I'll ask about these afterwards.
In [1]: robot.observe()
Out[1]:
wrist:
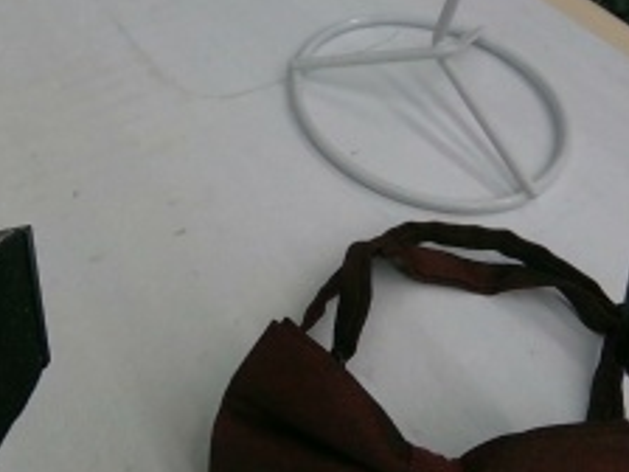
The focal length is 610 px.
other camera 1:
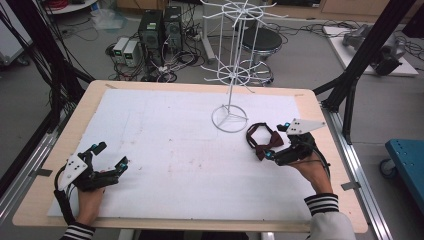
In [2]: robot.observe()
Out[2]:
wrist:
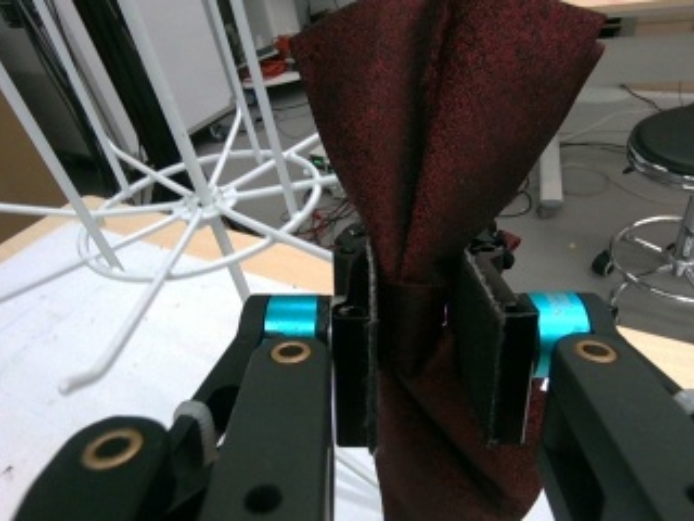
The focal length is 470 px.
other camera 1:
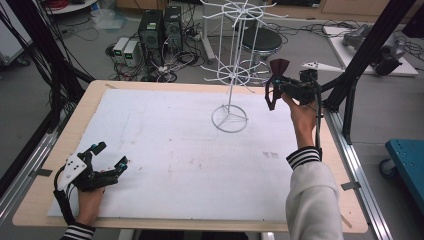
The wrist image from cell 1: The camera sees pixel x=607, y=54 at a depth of 14 inches.
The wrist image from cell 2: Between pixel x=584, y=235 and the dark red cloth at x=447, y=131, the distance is 59 inches.
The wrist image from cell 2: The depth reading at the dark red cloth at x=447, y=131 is 3 inches.
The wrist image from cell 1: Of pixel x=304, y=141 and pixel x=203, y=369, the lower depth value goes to pixel x=203, y=369.
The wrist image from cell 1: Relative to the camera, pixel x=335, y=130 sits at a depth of 11 inches.
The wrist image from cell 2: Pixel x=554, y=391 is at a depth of 3 inches.
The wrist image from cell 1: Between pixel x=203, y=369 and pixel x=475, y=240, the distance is 5 inches.
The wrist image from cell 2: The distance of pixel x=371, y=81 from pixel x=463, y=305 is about 2 inches.
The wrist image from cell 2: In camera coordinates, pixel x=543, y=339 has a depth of 3 inches.
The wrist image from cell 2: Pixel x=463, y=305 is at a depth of 4 inches.
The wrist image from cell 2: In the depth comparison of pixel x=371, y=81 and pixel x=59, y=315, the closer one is pixel x=371, y=81.
